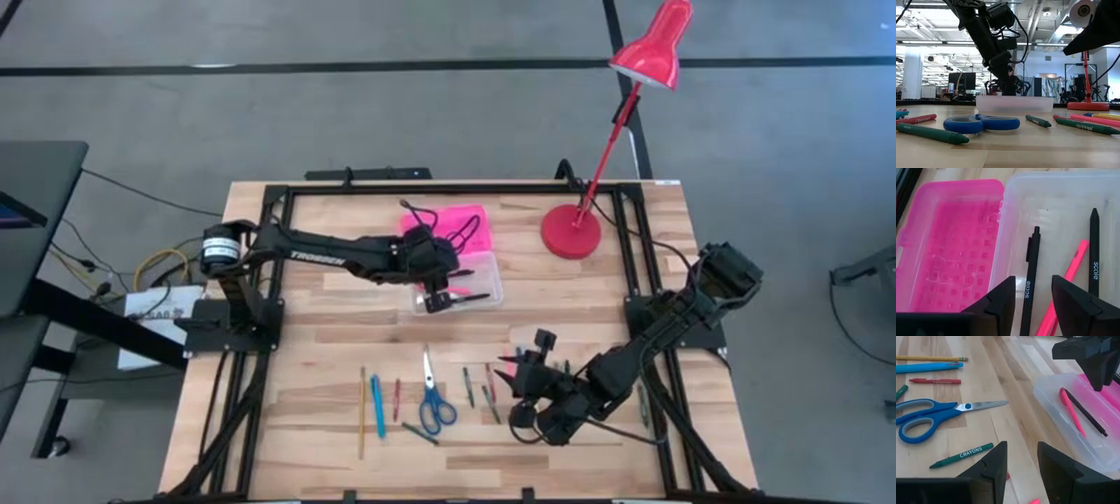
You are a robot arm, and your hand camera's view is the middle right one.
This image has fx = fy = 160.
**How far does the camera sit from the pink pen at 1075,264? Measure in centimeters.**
16.4 centimeters

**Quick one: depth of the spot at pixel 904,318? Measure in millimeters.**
36 millimeters

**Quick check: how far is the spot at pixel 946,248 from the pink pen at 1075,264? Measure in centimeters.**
17.0 centimeters

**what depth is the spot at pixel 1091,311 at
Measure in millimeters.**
58 millimeters

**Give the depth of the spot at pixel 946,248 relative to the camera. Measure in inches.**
9.1 inches

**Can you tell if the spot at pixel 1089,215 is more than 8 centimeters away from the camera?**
yes

